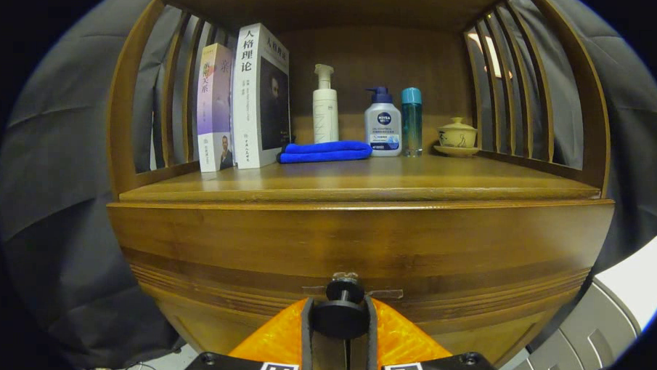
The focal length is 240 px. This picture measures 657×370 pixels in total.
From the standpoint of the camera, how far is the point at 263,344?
0.078 meters

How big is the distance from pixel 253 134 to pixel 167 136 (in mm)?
143

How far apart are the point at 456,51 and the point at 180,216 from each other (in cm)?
60.8

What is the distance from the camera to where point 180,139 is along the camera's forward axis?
1.088ft

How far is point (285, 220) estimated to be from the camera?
0.527ft

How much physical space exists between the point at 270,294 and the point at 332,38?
1.805 feet

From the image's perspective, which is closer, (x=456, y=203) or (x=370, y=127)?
(x=456, y=203)

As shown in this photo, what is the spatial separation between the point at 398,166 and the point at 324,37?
1.343 ft

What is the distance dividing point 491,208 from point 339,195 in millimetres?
108

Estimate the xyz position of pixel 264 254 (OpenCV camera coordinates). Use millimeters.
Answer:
(-49, 59, 169)

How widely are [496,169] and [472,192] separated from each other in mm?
145

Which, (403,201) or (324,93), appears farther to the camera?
(324,93)

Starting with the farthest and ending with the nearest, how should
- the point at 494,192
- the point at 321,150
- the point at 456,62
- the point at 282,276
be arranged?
the point at 456,62 → the point at 321,150 → the point at 282,276 → the point at 494,192

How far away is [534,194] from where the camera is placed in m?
0.136

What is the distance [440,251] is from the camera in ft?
0.488

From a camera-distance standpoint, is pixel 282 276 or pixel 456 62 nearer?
pixel 282 276

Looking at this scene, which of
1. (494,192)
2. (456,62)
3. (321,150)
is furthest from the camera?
(456,62)

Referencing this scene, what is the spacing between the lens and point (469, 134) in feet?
1.146

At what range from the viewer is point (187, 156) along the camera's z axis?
1.131 ft

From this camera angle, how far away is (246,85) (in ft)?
0.974

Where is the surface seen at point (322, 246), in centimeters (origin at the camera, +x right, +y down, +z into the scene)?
(-0.4, 4.8, 16.0)

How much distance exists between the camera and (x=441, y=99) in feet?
1.432

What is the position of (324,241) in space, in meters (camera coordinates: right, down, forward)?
(-0.003, 0.044, 0.159)
